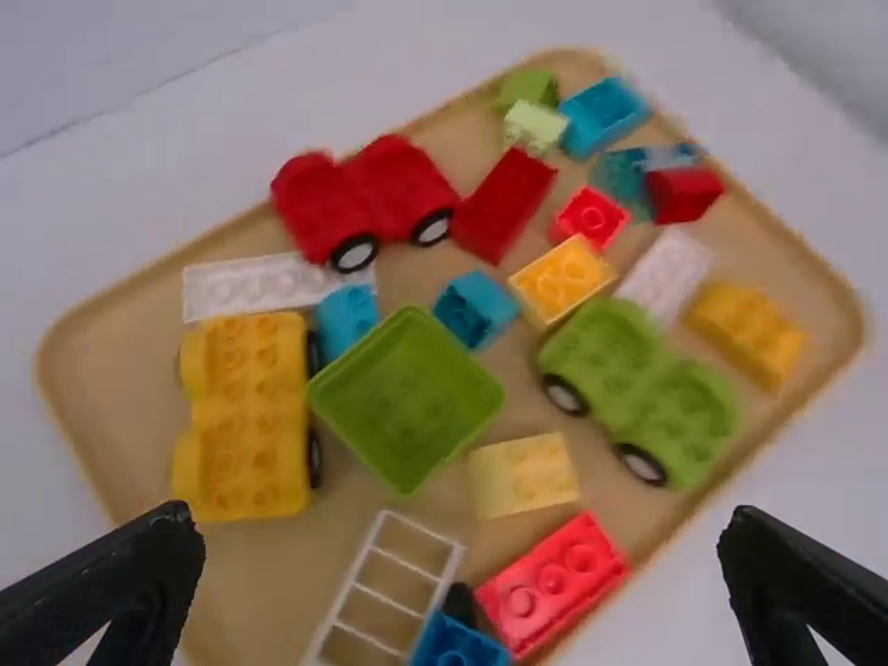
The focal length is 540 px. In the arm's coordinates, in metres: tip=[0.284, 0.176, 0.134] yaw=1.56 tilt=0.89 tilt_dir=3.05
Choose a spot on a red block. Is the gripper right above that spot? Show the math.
Red block: at (537, 597)
Spot straight below the gripper: (425, 568)
Offset right in the picture ≈ 0.048 m
Offset up in the picture ≈ -0.012 m
Picture right, in the arm's axes = (cos(yaw), sin(yaw)) = (cos(1.56), sin(1.56)) = (0.011, 1.000)
Picture up, in the arm's axes = (-sin(yaw), cos(yaw)) = (-1.000, 0.011)
Move = offset right × picture right + offset up × picture up = 0.048 × (0.011, 1.000) + (-0.012) × (-1.000, 0.011) = (0.013, 0.048) m
Goal = tip + move = (0.284, 0.176) + (0.013, 0.048) = (0.297, 0.224) m
Length of the move = √(0.013² + 0.048²) = 0.050 m
Lined up (within 0.02 m)? 0.050 ≥ 0.02, so no
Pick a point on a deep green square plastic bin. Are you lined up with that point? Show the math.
Deep green square plastic bin: at (405, 398)
Spot straight below the gripper: (425, 568)
Offset right in the picture ≈ -0.011 m
Offset up in the picture ≈ 0.071 m
Picture right, in the arm's axes = (cos(yaw), sin(yaw)) = (cos(1.56), sin(1.56)) = (0.011, 1.000)
Picture up, in the arm's axes = (-sin(yaw), cos(yaw)) = (-1.000, 0.011)
Move = offset right × picture right + offset up × picture up = -0.011 × (0.011, 1.000) + 0.071 × (-1.000, 0.011) = (-0.071, -0.010) m
Goal = tip + move = (0.284, 0.176) + (-0.071, -0.010) = (0.213, 0.166) m
Length of the move = √((-0.071)² + (-0.010)²) = 0.072 m
Lined up (within 0.02 m)? 0.072 ≥ 0.02, so no
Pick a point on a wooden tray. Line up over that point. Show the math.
Wooden tray: at (269, 583)
Spot straight below the gripper: (425, 568)
Offset right in the picture ≈ -0.070 m
Offset up in the picture ≈ -0.007 m
Picture right, in the arm's axes = (cos(yaw), sin(yaw)) = (cos(1.56), sin(1.56)) = (0.011, 1.000)
Picture up, in the arm's axes = (-sin(yaw), cos(yaw)) = (-1.000, 0.011)
Move = offset right × picture right + offset up × picture up = -0.070 × (0.011, 1.000) + (-0.007) × (-1.000, 0.011) = (0.006, -0.070) m
Goal = tip + move = (0.284, 0.176) + (0.006, -0.070) = (0.290, 0.106) m
Length of the move = √(0.006² + (-0.070)²) = 0.070 m
Already lined up (within 0.02 m)? 0.070 ≥ 0.02, so no
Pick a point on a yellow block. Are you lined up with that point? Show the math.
Yellow block: at (519, 475)
Spot straight below the gripper: (425, 568)
Offset right in the picture ≈ 0.042 m
Offset up in the picture ≈ 0.038 m
Picture right, in the arm's axes = (cos(yaw), sin(yaw)) = (cos(1.56), sin(1.56)) = (0.011, 1.000)
Picture up, in the arm's axes = (-sin(yaw), cos(yaw)) = (-1.000, 0.011)
Move = offset right × picture right + offset up × picture up = 0.042 × (0.011, 1.000) + 0.038 × (-1.000, 0.011) = (-0.038, 0.042) m
Goal = tip + move = (0.284, 0.176) + (-0.038, 0.042) = (0.246, 0.218) m
Length of the move = √((-0.038)² + 0.042²) = 0.057 m
Lined up (within 0.02 m)? 0.057 ≥ 0.02, so no
